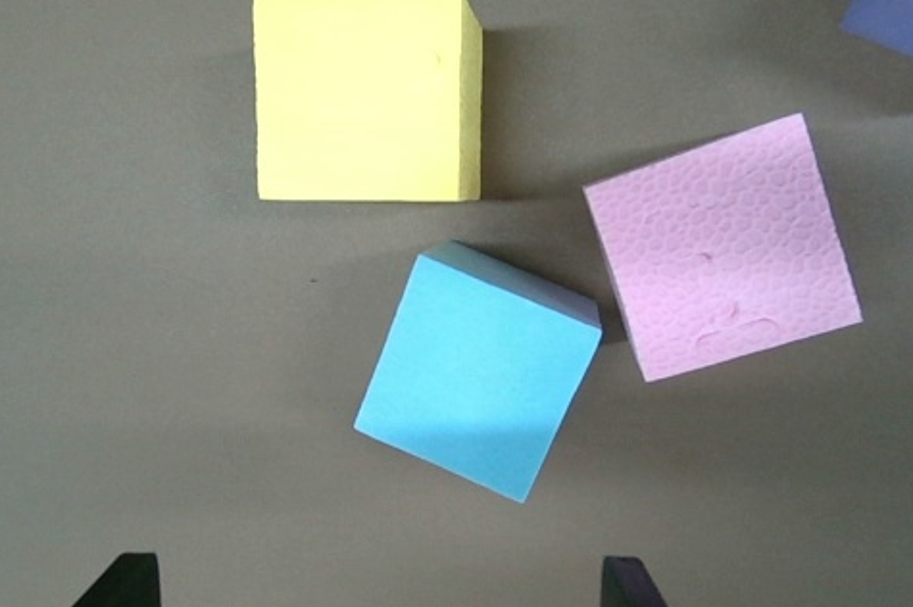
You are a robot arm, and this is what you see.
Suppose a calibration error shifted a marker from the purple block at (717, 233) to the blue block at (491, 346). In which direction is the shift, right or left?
left

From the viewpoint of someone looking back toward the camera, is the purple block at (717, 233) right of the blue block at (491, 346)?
no

